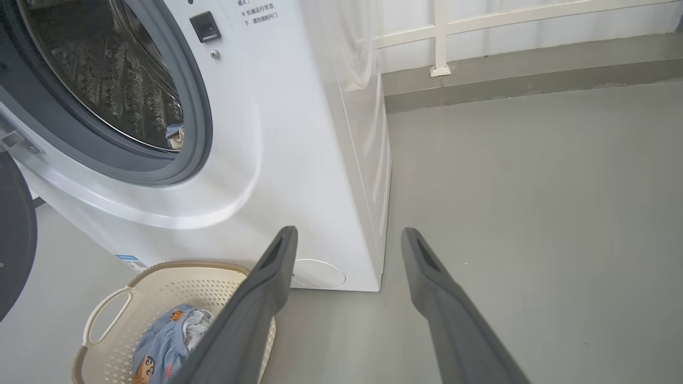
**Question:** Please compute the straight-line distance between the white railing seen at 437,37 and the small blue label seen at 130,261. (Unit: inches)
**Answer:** 42.1 inches

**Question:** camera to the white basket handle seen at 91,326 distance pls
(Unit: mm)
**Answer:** 402 millimeters

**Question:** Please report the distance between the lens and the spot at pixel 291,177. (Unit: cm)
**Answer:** 30.9 centimeters

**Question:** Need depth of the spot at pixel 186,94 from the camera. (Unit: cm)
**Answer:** 27.4 centimeters

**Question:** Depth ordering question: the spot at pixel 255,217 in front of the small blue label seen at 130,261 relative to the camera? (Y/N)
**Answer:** Y

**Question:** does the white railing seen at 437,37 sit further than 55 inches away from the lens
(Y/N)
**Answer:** N

